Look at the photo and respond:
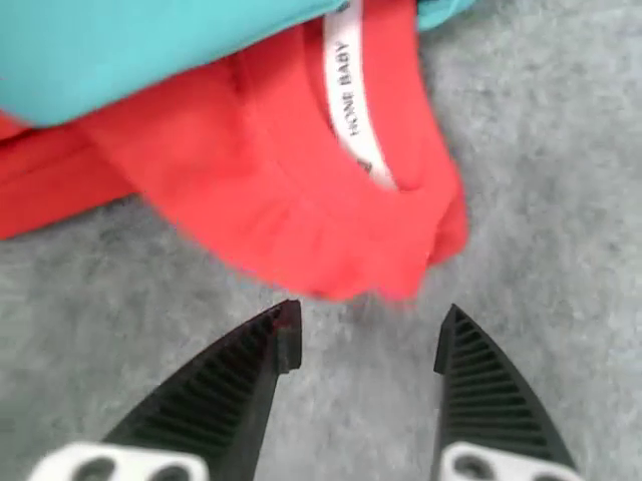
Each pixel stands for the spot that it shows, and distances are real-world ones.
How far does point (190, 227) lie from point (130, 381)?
6.1cm

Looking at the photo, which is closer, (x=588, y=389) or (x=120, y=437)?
(x=120, y=437)

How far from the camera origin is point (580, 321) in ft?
0.563

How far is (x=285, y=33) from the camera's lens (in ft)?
0.459

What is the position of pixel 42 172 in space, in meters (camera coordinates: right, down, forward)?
(-0.089, -0.021, 0.141)

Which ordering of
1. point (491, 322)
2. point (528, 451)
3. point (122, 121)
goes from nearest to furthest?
point (528, 451) → point (122, 121) → point (491, 322)

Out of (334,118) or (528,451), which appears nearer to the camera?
(528,451)

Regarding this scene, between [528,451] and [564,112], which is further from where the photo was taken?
[564,112]

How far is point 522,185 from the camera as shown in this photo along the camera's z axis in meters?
0.156

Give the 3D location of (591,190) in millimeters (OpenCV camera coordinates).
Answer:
(91, -18, 158)

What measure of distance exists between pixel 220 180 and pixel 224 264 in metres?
0.028

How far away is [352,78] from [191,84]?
50 mm

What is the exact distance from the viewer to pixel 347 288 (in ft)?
0.510

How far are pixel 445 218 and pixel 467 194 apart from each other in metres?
0.011

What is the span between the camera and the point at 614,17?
0.144m

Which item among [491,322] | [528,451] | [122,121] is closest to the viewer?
[528,451]

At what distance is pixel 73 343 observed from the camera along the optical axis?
0.157m

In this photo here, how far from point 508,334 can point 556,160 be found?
0.214 ft

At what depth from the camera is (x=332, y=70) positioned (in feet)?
0.470

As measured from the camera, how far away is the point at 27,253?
0.484ft

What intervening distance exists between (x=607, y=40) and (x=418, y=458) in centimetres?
16.4

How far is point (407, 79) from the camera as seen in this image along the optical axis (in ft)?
0.475

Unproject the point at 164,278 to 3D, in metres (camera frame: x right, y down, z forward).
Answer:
(-0.056, 0.013, 0.154)
